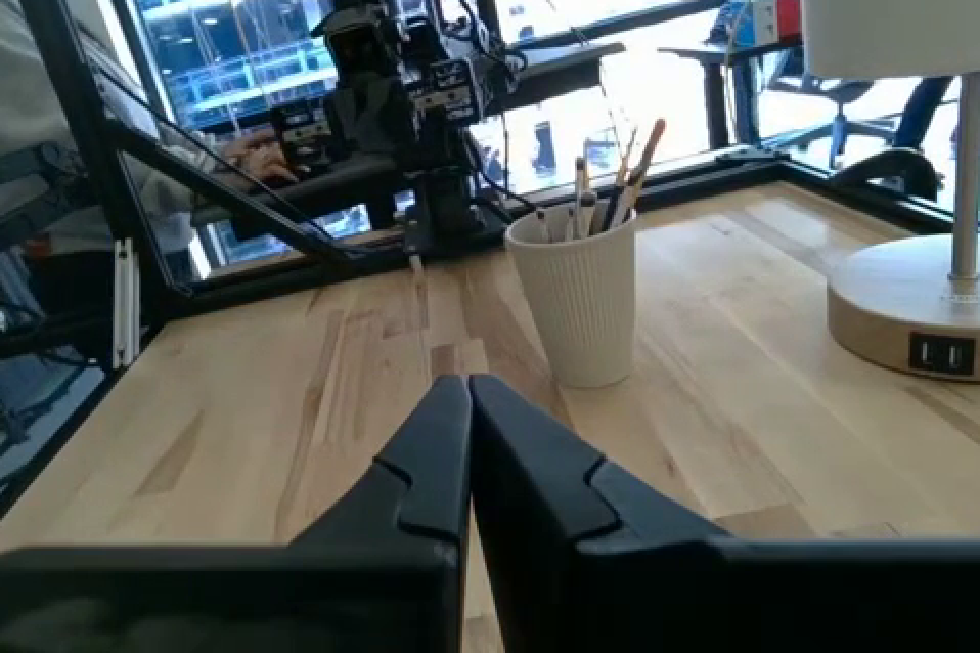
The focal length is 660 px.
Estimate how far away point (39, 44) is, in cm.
66.9
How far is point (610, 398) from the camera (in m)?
0.426
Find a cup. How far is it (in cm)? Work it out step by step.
Position in the image: (580, 273)
Opposite edges: (526, 296), (635, 296)
Apparent size = 635 − 526 = 109 px
True size ≈ 6.8 cm
Distance = focal length × true size ÷ apparent size = 660 × 6.8 ÷ 109 = 41.2 cm
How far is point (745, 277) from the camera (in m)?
0.532
